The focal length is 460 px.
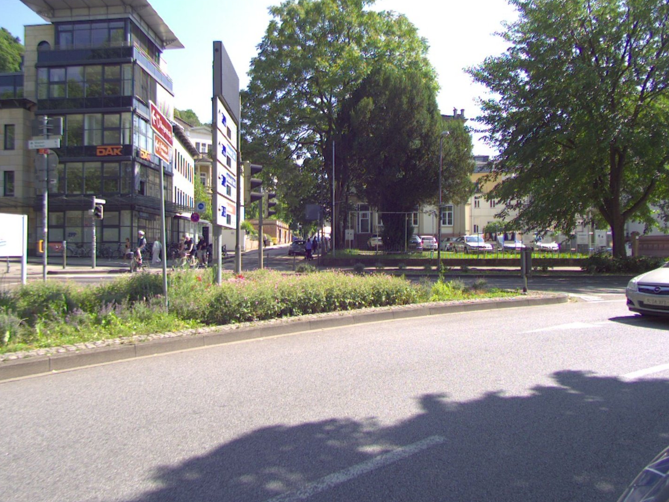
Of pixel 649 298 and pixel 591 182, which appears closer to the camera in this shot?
pixel 649 298

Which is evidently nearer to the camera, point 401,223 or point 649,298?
point 649,298

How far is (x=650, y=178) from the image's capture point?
77.4ft

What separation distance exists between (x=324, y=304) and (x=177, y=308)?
8.85 feet

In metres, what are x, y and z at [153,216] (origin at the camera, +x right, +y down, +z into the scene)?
(-13.80, -2.54, 34.14)

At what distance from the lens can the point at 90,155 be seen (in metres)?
30.8

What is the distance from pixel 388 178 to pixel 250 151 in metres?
13.3

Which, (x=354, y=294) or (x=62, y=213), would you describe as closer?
(x=354, y=294)

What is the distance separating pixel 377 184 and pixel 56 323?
27.9 meters

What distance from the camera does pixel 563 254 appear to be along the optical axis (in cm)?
3157

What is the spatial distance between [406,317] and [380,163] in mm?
19468

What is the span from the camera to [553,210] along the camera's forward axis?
2230 centimetres

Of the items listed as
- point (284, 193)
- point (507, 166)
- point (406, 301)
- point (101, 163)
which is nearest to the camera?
point (406, 301)

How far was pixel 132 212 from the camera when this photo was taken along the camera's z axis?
3161 cm

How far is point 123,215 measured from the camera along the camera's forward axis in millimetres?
31549

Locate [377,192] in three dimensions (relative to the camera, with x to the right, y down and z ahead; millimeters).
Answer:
(3101, -4242, 34963)

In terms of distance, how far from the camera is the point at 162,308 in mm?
7260

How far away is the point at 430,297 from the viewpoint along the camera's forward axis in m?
10.5

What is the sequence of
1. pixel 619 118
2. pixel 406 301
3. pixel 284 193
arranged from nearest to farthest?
pixel 406 301 → pixel 619 118 → pixel 284 193

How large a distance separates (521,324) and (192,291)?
19.2 ft

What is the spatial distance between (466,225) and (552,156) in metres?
37.6

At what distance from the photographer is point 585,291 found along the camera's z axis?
14204mm

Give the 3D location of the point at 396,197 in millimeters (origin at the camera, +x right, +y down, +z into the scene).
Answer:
(3872, -3331, 30180)
